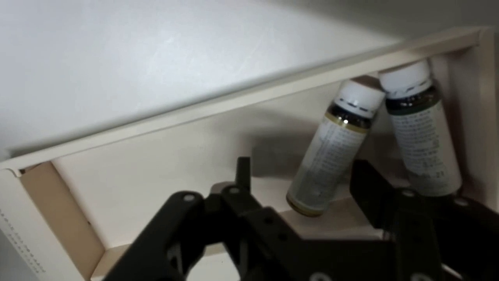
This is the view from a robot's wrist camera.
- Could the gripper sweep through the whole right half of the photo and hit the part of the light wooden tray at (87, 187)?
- no
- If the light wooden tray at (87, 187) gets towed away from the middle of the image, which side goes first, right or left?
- left
